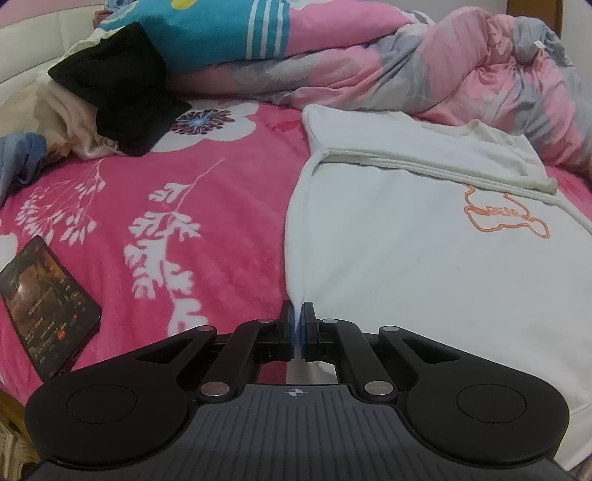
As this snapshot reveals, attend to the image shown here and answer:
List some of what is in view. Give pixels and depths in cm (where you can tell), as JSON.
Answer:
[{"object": "white shirt", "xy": [407, 243], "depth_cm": 21.8}, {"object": "dark phone", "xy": [45, 303]}, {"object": "pink flowered bedspread", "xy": [166, 222], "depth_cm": 22.3}]

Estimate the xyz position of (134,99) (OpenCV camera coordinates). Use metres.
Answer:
(-0.274, -0.244, 0.365)

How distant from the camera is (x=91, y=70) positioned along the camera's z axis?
272 millimetres

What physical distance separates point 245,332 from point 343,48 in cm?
56.0

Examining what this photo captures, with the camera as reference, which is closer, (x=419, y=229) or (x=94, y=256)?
(x=94, y=256)

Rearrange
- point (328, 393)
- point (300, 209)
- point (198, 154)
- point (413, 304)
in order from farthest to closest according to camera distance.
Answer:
point (198, 154) → point (300, 209) → point (413, 304) → point (328, 393)

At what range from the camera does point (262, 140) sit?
0.375m

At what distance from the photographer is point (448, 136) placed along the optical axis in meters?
0.404

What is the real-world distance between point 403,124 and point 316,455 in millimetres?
480

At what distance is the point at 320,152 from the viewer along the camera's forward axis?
30.2cm

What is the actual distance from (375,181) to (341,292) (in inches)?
6.16

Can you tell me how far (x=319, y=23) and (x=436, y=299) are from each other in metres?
0.517

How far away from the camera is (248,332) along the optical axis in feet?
0.318

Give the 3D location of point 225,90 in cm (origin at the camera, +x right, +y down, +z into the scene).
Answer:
(-14.4, -30.8, 48.5)

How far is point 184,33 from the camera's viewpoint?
37.6 centimetres

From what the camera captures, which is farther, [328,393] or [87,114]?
[87,114]

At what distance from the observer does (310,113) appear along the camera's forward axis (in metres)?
0.410

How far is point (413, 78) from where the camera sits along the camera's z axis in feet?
1.389
